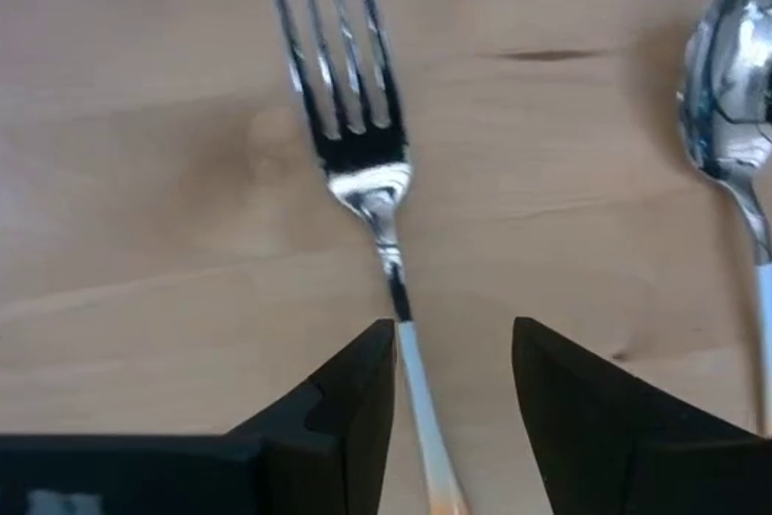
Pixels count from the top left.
To touch the fork, the robot must shift its gripper 2.1 cm to the left, 3.6 cm up and 3.7 cm forward.
To touch the spoon, the robot must shift its gripper 8.0 cm to the right, 5.6 cm up and 3.7 cm forward.
